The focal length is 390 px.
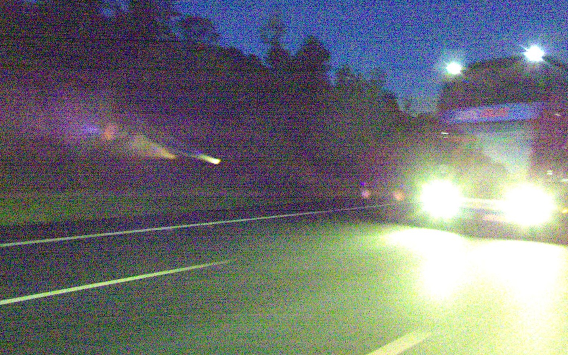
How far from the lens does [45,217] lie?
38.7ft

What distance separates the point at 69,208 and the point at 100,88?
44.0ft

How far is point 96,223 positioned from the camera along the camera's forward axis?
10424 millimetres

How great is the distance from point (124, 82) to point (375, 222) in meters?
18.7

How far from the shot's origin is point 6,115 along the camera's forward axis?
1677cm

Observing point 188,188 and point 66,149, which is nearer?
point 188,188

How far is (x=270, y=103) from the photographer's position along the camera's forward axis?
27.9 meters

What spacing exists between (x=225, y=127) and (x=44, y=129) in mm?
10616

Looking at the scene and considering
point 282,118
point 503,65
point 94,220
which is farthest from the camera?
point 282,118

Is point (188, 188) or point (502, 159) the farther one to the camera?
point (188, 188)

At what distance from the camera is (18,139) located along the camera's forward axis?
15545 mm

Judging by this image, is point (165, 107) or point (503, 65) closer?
point (503, 65)

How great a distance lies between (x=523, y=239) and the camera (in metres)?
8.25

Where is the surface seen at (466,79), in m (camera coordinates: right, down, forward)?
(4.75, -2.45, 10.22)

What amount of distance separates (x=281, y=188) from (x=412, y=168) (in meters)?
15.5

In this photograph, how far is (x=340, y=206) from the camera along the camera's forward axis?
1511 cm

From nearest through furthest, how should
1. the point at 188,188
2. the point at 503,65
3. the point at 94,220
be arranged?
the point at 503,65 → the point at 94,220 → the point at 188,188

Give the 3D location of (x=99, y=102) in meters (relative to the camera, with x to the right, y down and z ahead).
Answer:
(-10.57, -4.17, 22.31)

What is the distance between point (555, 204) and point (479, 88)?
13.8 feet

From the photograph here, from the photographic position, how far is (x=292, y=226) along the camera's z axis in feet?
32.7

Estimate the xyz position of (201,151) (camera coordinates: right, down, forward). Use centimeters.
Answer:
(-438, -134, 2081)

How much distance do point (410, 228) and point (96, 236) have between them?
23.9 ft

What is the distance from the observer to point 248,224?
10.1 m
